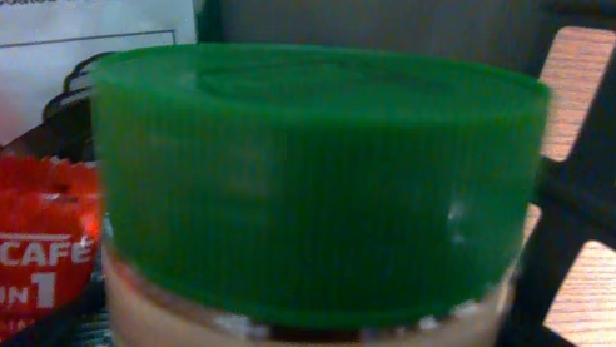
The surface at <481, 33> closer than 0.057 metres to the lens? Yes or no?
No
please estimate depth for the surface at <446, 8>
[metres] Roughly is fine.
0.13 metres
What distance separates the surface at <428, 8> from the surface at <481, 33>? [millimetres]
21 millimetres
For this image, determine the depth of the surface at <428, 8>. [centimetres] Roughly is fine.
13 centimetres
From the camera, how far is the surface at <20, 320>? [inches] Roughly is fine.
3 inches
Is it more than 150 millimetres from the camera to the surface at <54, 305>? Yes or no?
No
